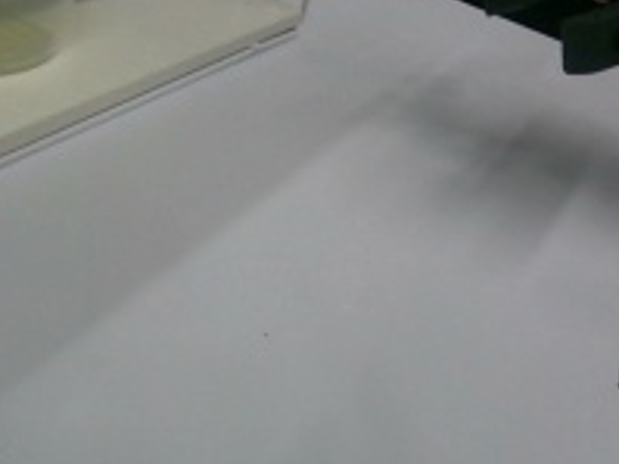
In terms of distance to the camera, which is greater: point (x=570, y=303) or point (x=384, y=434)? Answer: Point (x=570, y=303), by depth.
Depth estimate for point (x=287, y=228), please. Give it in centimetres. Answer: Approximately 27.8 cm.
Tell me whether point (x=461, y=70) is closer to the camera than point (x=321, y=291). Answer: no
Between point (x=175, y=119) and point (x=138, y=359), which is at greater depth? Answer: Point (x=175, y=119) is deeper.
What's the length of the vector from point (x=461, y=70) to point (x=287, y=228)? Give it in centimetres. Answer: Estimated: 23.8 cm.
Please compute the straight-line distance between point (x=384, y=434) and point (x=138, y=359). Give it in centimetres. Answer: Estimated: 7.9 cm.
